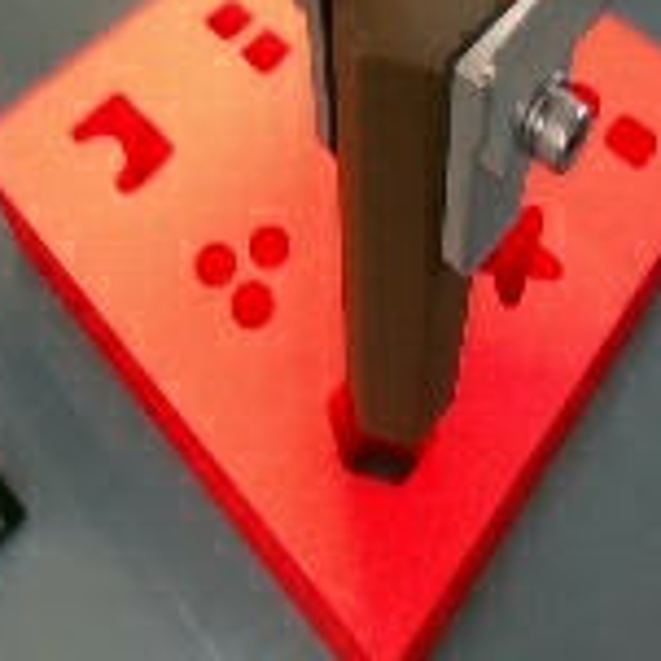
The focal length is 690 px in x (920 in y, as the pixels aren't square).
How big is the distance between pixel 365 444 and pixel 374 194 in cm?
8.6

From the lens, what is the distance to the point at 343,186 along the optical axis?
0.149m

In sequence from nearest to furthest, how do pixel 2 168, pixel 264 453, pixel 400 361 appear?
pixel 400 361 < pixel 264 453 < pixel 2 168

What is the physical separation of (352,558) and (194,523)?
83mm

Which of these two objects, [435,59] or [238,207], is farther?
[238,207]

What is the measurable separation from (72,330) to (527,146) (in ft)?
0.777

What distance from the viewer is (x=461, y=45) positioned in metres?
0.118

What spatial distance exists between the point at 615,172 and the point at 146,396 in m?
0.191

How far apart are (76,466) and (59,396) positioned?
0.027 metres

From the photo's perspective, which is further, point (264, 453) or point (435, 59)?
point (264, 453)

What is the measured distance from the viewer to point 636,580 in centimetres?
24.2

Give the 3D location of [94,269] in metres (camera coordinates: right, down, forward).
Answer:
(-0.085, -0.017, 0.253)

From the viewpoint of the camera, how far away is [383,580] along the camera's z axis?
7.84 inches

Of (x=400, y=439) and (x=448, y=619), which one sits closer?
(x=400, y=439)

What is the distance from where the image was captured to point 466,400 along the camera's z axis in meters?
0.222

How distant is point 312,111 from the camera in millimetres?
281

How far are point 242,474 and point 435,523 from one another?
2.37 inches

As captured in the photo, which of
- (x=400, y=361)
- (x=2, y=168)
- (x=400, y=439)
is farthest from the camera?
(x=2, y=168)

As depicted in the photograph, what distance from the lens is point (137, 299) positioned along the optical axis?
0.245 meters

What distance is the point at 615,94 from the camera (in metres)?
0.278

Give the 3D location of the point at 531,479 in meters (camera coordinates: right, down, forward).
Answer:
(0.073, 0.040, 0.242)

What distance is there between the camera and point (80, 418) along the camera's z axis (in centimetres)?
28.3

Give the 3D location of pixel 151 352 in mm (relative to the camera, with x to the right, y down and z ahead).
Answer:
(-60, 5, 236)
